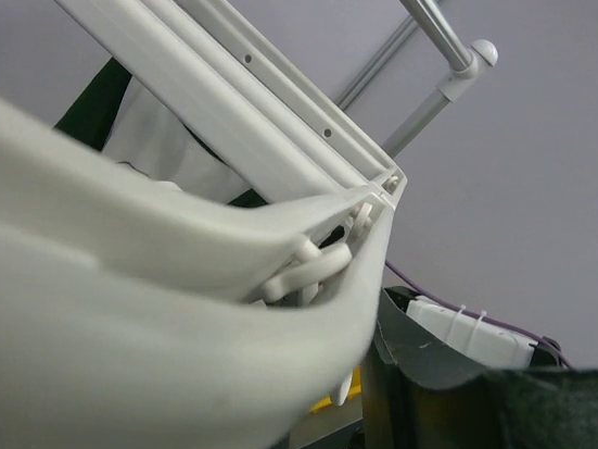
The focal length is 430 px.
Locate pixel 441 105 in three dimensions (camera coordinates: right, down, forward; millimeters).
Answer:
(146, -122, 428)

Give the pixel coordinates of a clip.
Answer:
[312,270]

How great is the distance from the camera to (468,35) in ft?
3.32

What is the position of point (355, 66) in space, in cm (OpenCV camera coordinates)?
(15.5, -42.9, 114.9)

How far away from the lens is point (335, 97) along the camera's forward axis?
1.19m

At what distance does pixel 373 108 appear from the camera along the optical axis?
3.800 feet

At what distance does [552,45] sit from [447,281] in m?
0.56

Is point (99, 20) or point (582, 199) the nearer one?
point (99, 20)

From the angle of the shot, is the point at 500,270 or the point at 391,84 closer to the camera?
the point at 500,270

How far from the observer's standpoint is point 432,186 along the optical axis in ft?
3.27

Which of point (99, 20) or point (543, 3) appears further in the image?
point (543, 3)

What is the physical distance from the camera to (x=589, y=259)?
77.9 centimetres

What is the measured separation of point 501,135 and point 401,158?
0.800 feet

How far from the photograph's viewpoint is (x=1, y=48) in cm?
72.5

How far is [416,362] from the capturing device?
7.3 cm

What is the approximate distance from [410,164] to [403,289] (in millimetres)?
459

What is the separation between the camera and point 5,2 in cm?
68.3

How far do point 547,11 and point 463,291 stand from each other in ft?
2.13
